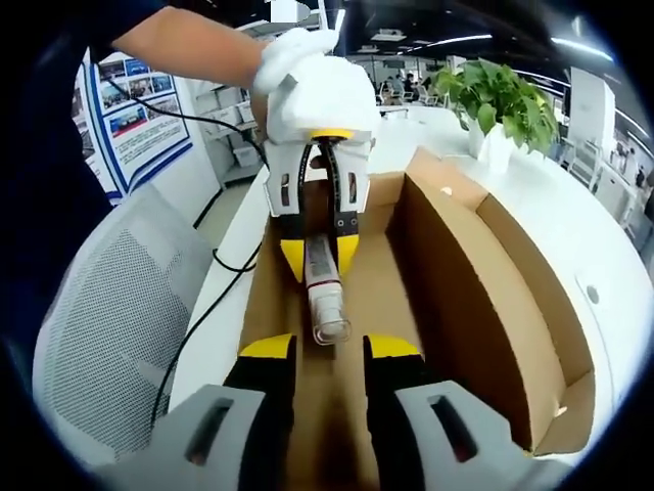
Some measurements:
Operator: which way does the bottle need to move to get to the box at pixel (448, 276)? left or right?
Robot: right
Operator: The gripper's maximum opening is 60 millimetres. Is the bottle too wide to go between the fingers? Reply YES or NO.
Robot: NO
